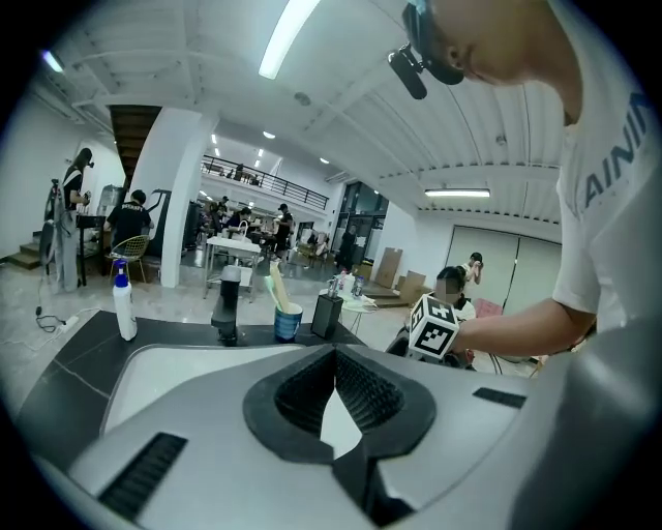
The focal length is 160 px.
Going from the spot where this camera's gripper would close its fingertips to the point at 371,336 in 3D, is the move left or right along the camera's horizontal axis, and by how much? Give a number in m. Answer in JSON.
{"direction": "right", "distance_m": 0.578}

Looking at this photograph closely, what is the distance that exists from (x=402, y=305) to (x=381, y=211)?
3.011 metres

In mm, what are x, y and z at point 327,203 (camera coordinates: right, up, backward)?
(-201, 2207, -5179)

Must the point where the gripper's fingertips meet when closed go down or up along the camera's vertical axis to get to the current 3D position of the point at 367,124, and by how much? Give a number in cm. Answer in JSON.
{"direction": "up", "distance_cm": 205.1}

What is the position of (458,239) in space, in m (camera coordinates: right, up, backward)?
(3.278, 0.722, -3.426)

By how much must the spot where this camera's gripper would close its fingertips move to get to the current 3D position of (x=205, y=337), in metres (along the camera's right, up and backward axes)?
(-0.327, -0.124, -0.197)

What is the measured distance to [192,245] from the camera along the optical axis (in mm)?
2581

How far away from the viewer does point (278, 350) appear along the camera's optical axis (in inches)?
14.57

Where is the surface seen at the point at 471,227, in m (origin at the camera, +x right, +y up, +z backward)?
(3.496, 1.016, -3.154)

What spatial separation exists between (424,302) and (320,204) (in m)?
5.368

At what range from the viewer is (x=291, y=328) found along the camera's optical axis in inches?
15.64

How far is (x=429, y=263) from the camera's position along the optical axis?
153.75 inches

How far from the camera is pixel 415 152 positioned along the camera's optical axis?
1980 millimetres

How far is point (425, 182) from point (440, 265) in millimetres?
2177

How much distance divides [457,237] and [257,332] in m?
4.727

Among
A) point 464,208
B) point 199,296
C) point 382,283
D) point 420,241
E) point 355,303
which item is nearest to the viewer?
point 355,303

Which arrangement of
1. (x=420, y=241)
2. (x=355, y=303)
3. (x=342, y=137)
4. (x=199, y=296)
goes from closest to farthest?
(x=355, y=303) → (x=199, y=296) → (x=342, y=137) → (x=420, y=241)

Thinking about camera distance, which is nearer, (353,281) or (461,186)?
(353,281)

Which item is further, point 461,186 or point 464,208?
point 464,208

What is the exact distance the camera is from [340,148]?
244.5 cm

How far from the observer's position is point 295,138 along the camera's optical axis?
79.59 inches

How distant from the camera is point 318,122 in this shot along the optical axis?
1.730 m

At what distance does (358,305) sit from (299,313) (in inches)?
31.59

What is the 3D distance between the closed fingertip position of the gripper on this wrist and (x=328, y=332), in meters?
0.394

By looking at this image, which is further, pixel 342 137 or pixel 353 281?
pixel 342 137

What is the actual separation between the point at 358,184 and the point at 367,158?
2719mm

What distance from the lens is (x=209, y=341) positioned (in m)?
0.304
